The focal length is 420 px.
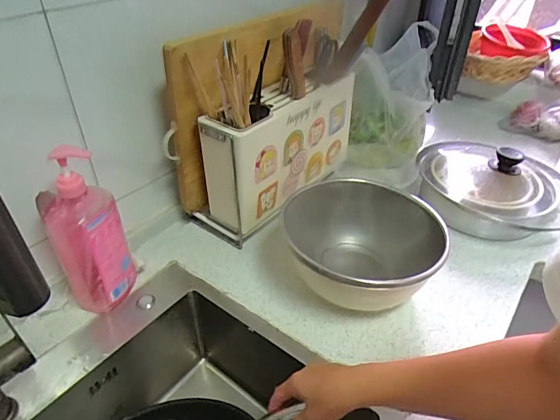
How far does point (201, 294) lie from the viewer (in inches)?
27.45

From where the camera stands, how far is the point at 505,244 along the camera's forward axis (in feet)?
2.633

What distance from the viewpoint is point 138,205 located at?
755mm

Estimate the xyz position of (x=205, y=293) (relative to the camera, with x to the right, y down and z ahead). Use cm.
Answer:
(-12.5, 13.8, 69.8)

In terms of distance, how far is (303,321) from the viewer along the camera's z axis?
648mm

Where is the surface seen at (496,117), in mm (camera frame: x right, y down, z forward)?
(660, -282, 1277)

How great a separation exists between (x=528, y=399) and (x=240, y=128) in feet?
1.590

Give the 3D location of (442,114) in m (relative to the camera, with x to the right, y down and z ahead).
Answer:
(0.492, -0.290, 1.270)

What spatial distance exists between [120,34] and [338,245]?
49.4cm

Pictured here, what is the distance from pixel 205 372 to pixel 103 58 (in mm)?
577

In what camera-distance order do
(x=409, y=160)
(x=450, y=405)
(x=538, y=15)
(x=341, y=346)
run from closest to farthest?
(x=450, y=405), (x=341, y=346), (x=409, y=160), (x=538, y=15)

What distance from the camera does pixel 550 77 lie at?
43.55 inches

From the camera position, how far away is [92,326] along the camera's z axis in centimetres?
66.8

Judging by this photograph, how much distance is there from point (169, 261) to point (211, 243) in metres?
0.085

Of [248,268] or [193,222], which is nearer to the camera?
[248,268]

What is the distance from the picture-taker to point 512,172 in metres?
0.826

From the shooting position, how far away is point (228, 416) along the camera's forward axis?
0.684 metres

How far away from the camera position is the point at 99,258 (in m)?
0.599

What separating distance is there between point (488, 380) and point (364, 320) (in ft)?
0.890

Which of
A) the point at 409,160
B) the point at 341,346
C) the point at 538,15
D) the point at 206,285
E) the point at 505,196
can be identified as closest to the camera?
the point at 341,346

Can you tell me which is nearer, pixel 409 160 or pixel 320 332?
pixel 320 332

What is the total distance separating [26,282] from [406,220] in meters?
0.575

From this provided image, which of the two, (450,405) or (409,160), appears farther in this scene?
(409,160)
